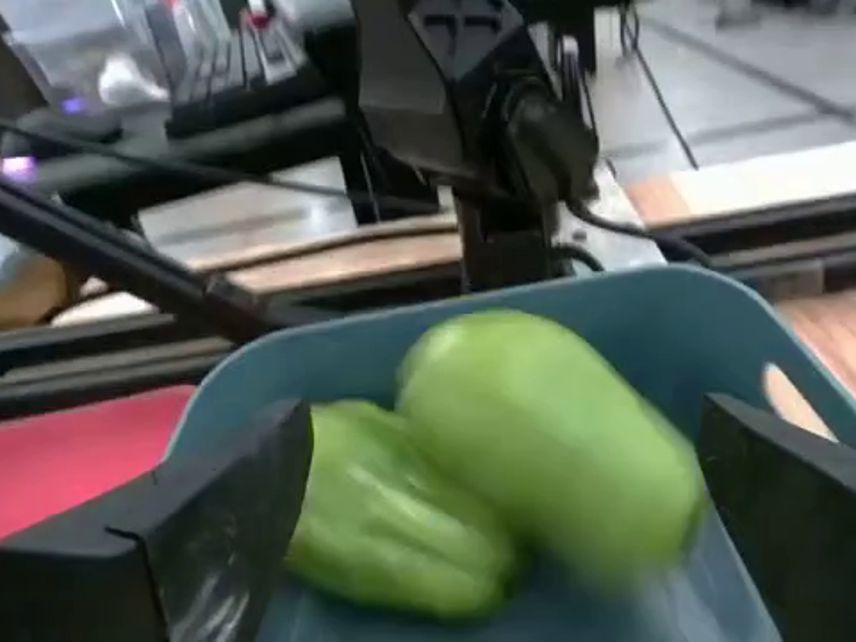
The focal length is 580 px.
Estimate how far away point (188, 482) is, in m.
0.071
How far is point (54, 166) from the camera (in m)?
0.563
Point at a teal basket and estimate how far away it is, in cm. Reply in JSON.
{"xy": [687, 332], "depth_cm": 22.1}
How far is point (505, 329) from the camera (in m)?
0.193
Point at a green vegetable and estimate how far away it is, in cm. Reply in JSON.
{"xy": [534, 425], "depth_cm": 17.4}
